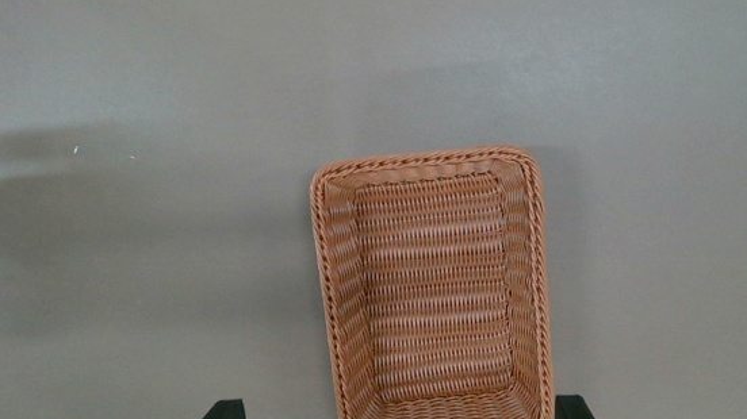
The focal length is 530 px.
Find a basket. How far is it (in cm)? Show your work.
Location: (431, 237)
Opposite edges: (326, 311), (546, 291)
Size in pixels = √((546 - 326)² + (311 - 291)²) = 221 px
Actual size ≈ 24.1 cm
Distance from the camera = focal length × actual size / size in pixels = 530 × 24.1 / 221 = 57.8 cm
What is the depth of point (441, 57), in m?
0.588
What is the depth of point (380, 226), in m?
0.619
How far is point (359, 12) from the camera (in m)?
0.582
